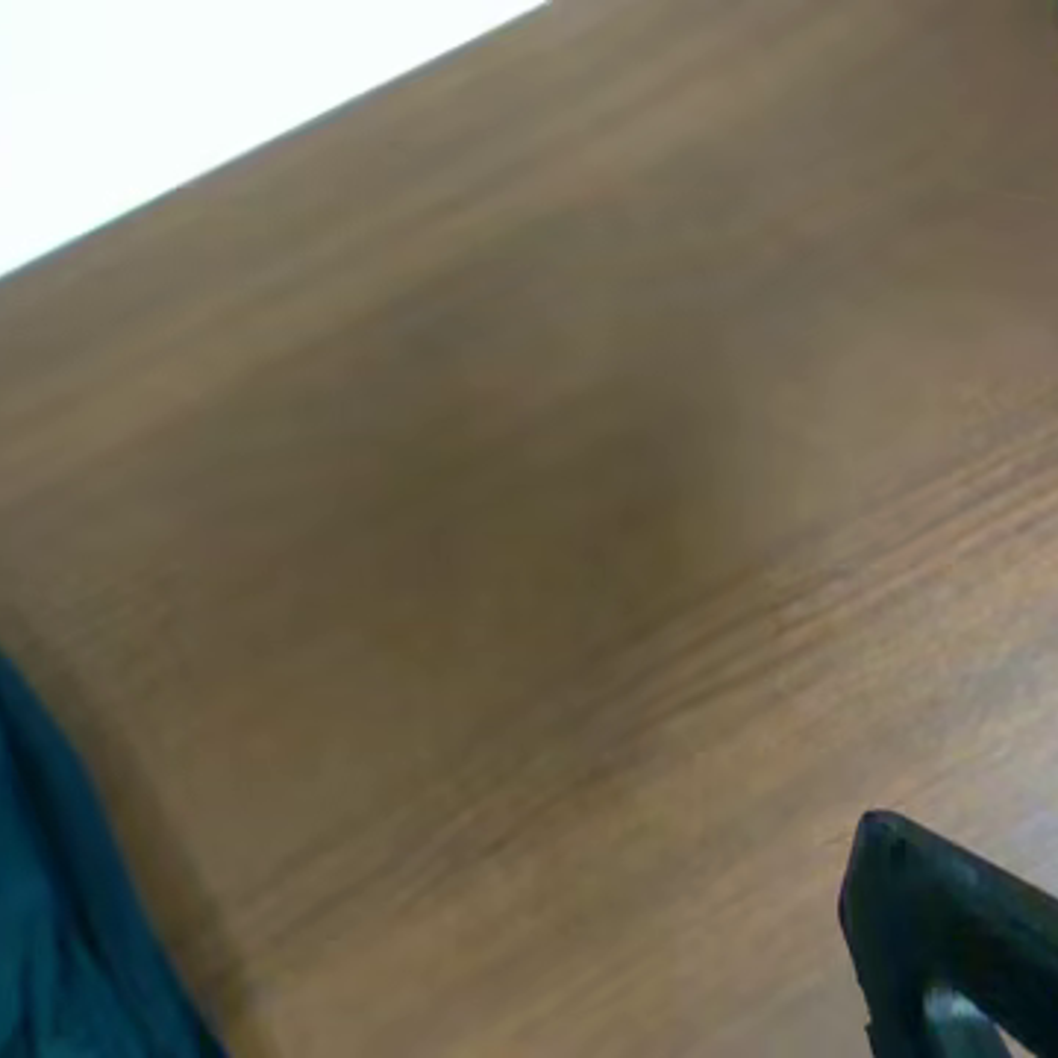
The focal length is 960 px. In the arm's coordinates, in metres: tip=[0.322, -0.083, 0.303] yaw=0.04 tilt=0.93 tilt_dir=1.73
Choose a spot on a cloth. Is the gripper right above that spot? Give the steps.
Cloth: pixel (51, 983)
Spot straight below the gripper: (505, 969)
Offset right in the image ≈ -0.171 m
Offset up in the image ≈ -0.007 m
Image right, in the arm's axes = (cos(yaw), sin(yaw)) = (cos(0.04), sin(0.04)) = (0.999, 0.040)
Image up, in the arm's axes = (-sin(yaw), cos(yaw)) = (-0.040, 0.999)
Move = offset right × image right + offset up × image up = -0.171 × (0.999, 0.040) + (-0.007) × (-0.040, 0.999) = (-0.171, -0.014) m
New position = tip + move = (0.322, -0.083) + (-0.171, -0.014) = (0.151, -0.097) m
Length of the move = √((-0.171)² + (-0.014)²) = 0.172 m
Lined up (within 0.02 m)? 0.172 ≥ 0.02, so no
